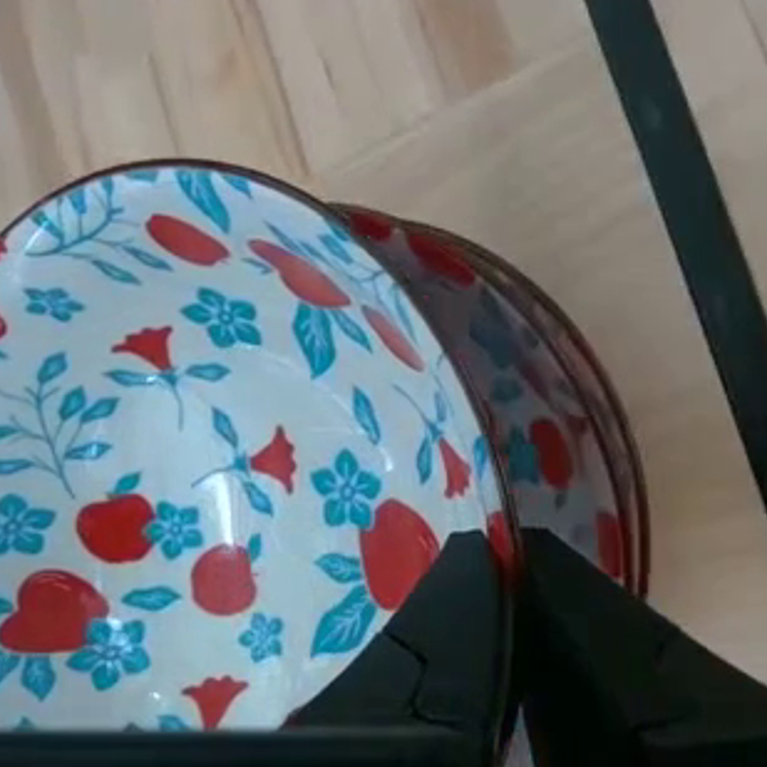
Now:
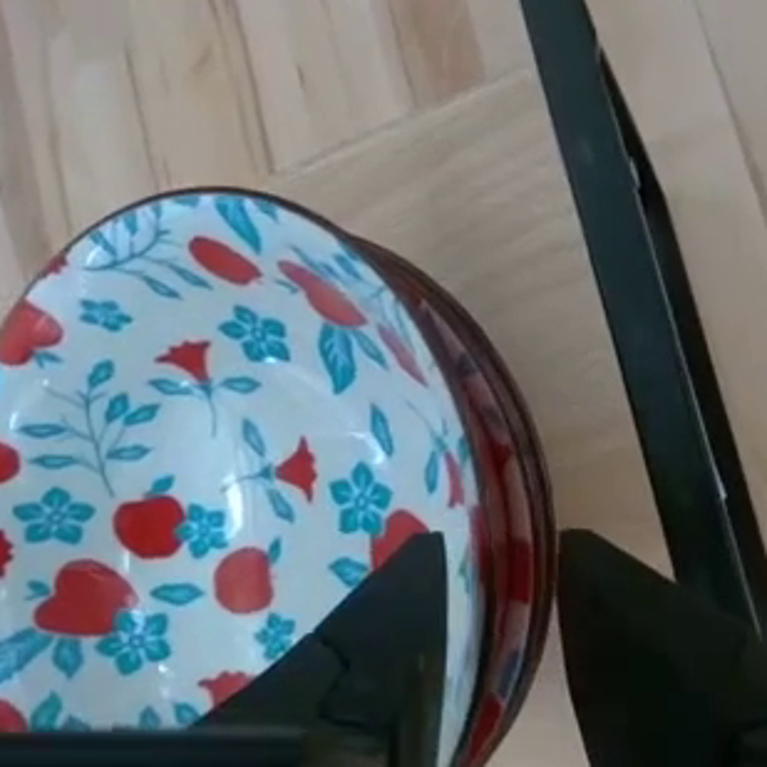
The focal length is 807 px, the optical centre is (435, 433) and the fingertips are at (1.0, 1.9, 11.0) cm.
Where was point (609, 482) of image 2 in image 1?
[700, 449]
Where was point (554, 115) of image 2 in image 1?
[619, 83]
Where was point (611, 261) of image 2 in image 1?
[687, 227]
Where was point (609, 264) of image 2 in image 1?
[685, 230]
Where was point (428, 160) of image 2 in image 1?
[483, 141]
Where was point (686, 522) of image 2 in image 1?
out of view
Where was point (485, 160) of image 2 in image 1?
[542, 137]
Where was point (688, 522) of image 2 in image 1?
out of view
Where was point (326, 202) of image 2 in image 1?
[381, 192]
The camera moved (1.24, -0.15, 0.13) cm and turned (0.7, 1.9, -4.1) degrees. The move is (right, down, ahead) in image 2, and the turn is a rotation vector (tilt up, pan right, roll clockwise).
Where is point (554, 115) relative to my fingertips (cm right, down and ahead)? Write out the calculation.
Match in image 1: (619, 83)
Lens distortion: small
With the camera's turn undone = (619, 83) rotated by (-0.7, -1.9, 4.1) degrees = (614, 110)
Parallax in x = 614 − 554 = 60 px
Pixels from centre = 614 − 435 = 179 px
Depth = (focal length × move right − pixels from centre × move ahead) ÷ parallax = (807 × 1.24 − 179 × 0.13) ÷ 60 = (1000.68 − 23.27) ÷ 60 = 977.41 ÷ 60 = 16.3 cm
Right of the camera = (x − centre x) × depth ÷ focal length = (554 − 435) × 16.3 ÷ 807 = 2.4 cm
Down from the camera = (y − centre y) × depth ÷ focal length = (115 − 433) × 16.3 ÷ 807 = -6.4 cm
From the fingertips = (right, down, depth) − fingertips = (2.4, -6.4, 16.3) − (1.0, 1.9, 11.0) = (1.4, -8.3, 5.3) cm
Between the fingers? no
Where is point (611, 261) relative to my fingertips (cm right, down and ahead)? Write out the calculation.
Match in image 1: (687, 227)
Lens distortion: small
With the camera's turn undone = (687, 227) rotated by (-0.7, -1.9, 4.1) degrees = (671, 257)
Parallax in x = 671 − 611 = 60 px
Pixels from centre = 671 − 435 = 236 px
Depth = (focal length × move right − pixels from centre × move ahead) ÷ parallax = (807 × 1.24 − 236 × 0.13) ÷ 60 = (1000.68 − 30.68) ÷ 60 = 970 ÷ 60 = 16.2 cm
Right of the camera = (x − centre x) × depth ÷ focal length = (611 − 435) × 16.2 ÷ 807 = 3.5 cm
Down from the camera = (y − centre y) × depth ÷ focal length = (261 − 433) × 16.2 ÷ 807 = -3.5 cm
From the fingertips = (right, down, depth) − fingertips = (3.5, -3.5, 16.2) − (1.0, 1.9, 11.0) = (2.5, -5.4, 5.2) cm
Between the fingers? no
